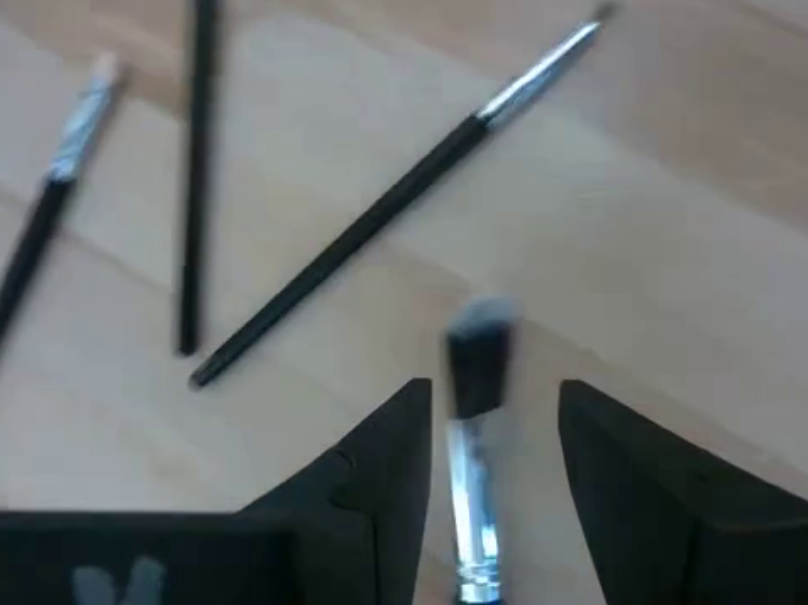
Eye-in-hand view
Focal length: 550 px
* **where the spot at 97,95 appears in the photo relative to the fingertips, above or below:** Above
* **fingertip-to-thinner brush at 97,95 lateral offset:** Left by 11.1 cm
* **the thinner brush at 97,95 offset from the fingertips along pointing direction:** 7.1 cm
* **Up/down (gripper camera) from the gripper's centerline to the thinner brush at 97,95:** Up
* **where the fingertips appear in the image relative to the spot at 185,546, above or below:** Above
